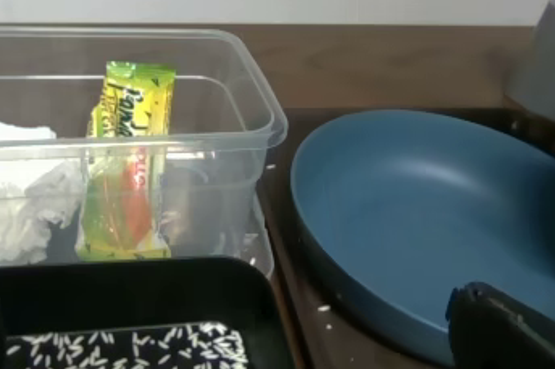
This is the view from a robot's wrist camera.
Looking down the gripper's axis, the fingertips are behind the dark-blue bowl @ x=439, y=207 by 23 cm.
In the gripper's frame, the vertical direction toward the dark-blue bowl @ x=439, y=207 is down.
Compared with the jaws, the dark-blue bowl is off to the right.
